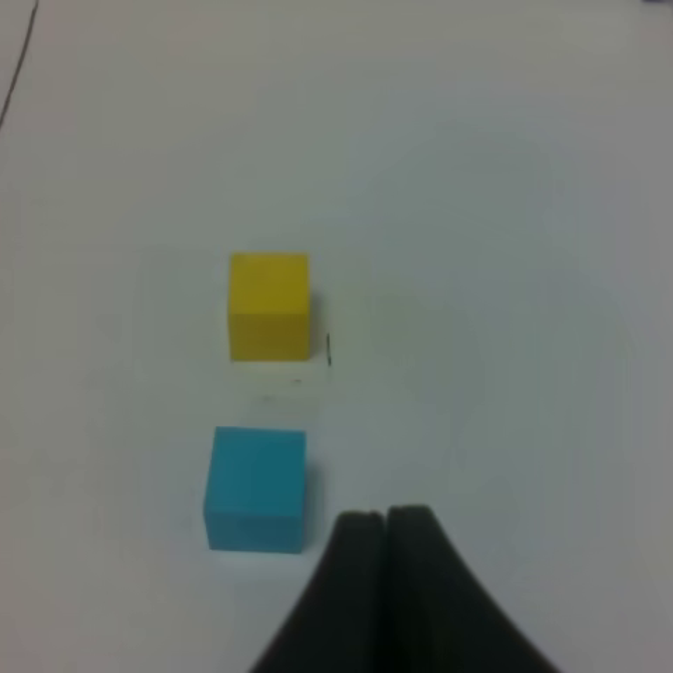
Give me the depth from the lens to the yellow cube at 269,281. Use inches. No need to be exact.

17 inches

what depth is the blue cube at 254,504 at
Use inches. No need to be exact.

14 inches

